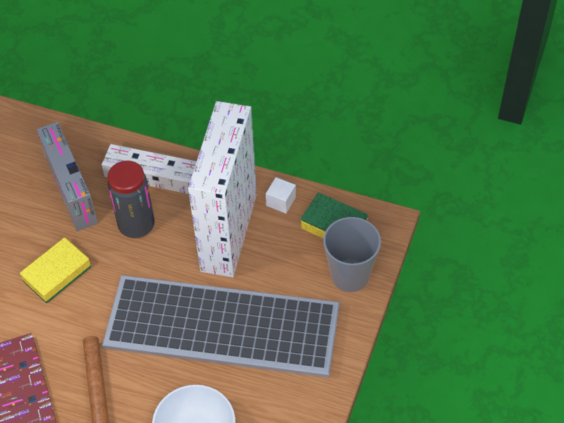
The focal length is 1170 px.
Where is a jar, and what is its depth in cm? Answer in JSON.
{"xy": [130, 199], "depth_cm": 185.4}
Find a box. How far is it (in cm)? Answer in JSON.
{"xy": [223, 188], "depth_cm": 171.6}
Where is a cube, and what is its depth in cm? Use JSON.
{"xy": [280, 195], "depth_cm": 195.0}
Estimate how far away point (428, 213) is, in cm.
292.2
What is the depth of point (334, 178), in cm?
299.0
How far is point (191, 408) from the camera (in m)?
1.768
